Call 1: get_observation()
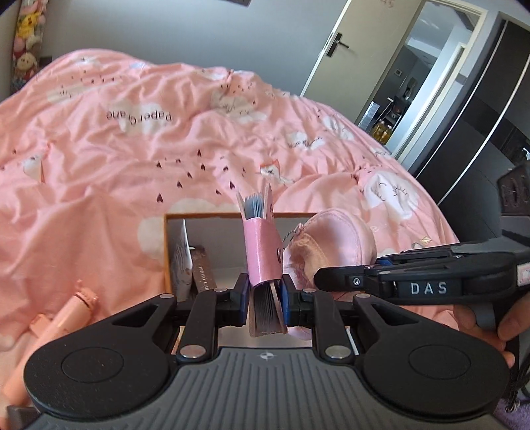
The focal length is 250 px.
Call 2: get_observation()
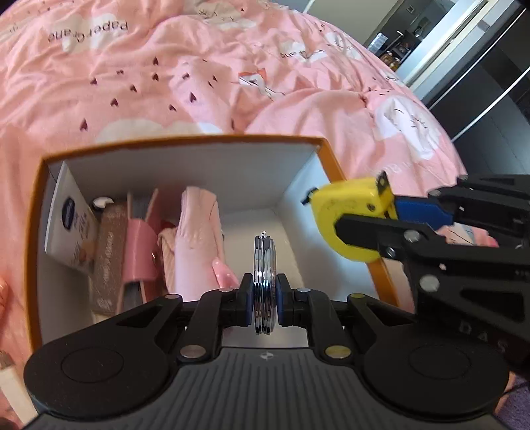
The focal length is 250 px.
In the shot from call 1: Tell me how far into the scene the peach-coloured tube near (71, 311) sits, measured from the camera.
0.19 meters.
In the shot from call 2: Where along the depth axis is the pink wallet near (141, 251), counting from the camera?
0.14 meters.
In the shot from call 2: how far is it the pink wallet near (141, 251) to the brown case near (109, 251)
0.04 meters.
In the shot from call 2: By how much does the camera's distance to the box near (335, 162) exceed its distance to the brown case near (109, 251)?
0.03 meters.
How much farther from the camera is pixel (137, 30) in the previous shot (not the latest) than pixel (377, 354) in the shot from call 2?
1.18 meters.
